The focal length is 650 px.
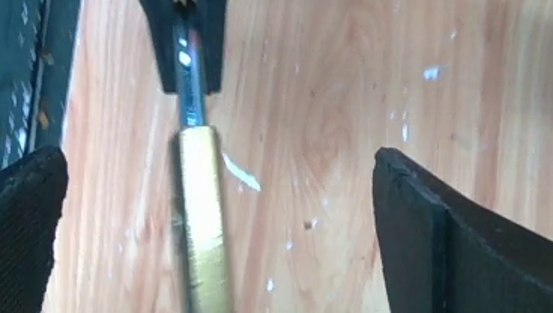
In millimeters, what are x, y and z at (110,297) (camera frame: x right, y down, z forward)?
(-101, 84, 399)

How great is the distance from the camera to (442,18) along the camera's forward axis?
410 mm

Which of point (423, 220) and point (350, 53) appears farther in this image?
point (350, 53)

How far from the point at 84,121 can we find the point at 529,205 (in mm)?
282

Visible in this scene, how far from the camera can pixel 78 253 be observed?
39.6 centimetres

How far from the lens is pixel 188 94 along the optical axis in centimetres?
18.5

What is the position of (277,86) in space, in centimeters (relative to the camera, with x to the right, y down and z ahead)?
(0.0, -4.4, 40.2)

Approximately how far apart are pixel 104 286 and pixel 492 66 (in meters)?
0.277

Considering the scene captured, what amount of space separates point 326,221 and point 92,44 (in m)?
0.182

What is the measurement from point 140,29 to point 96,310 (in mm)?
173

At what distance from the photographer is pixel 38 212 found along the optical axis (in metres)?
0.128

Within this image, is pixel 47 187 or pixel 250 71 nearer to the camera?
pixel 47 187

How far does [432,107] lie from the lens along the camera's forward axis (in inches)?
16.19

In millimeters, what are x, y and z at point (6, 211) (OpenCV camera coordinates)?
(-46, 9, 111)

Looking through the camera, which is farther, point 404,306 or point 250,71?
point 250,71

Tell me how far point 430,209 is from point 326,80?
30.4 cm

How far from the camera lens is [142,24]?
39.3 centimetres

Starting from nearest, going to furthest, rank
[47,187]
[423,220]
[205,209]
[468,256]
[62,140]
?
[468,256] < [423,220] < [47,187] < [205,209] < [62,140]

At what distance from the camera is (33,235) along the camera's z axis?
0.126 metres

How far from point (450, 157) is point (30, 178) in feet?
1.083

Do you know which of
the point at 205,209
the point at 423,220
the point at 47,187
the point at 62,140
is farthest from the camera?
the point at 62,140

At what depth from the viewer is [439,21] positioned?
0.410m

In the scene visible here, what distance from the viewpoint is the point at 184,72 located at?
189 mm
